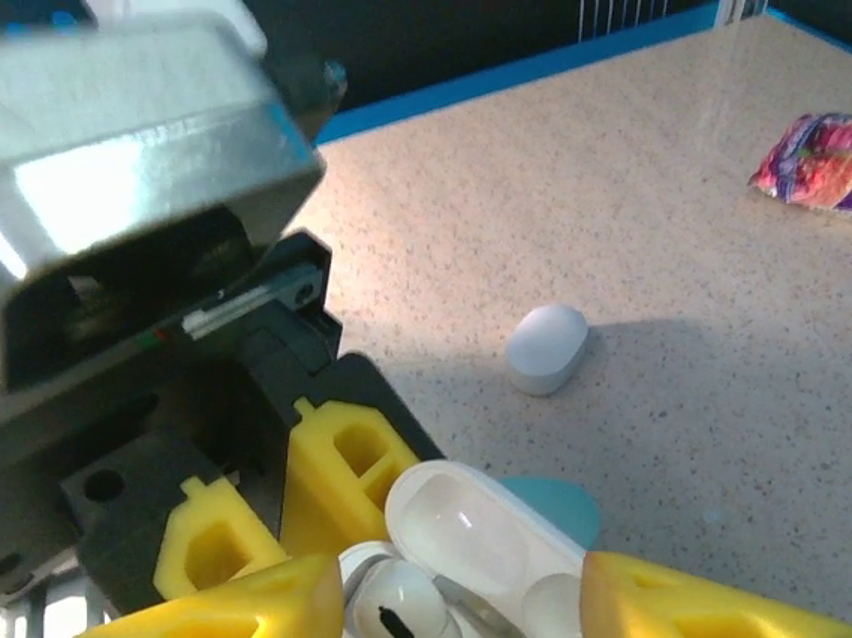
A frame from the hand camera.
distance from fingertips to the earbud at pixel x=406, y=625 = 1.7 centimetres
